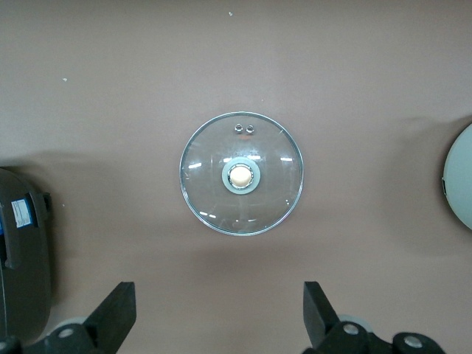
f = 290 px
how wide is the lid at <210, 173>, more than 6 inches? yes
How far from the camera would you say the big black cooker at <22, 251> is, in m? 0.461 metres
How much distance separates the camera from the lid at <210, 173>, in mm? 552 millimetres
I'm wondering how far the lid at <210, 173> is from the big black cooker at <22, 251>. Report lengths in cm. 33.7 centimetres
